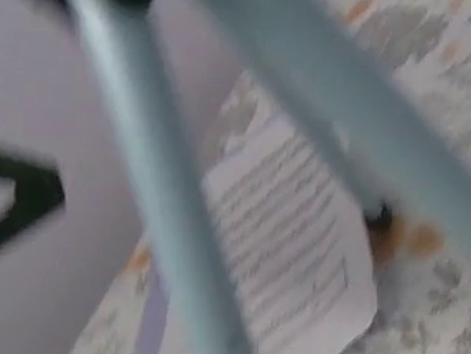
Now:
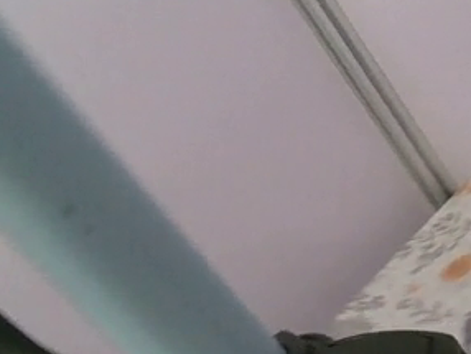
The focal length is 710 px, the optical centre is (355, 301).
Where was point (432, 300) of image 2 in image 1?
hidden
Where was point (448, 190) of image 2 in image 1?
out of view
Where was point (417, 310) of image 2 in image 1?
hidden
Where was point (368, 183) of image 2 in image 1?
out of view
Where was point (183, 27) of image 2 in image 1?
out of view
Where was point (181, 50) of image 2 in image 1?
out of view
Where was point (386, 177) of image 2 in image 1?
out of view
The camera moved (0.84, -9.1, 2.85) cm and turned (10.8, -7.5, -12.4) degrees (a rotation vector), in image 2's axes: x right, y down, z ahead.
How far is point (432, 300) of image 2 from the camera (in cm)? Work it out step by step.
Same point in image 1: hidden, so can't triangulate
Depth: about 66.7 cm
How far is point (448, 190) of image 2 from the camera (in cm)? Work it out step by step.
Same point in image 1: out of view, so can't triangulate
Depth: about 87.0 cm
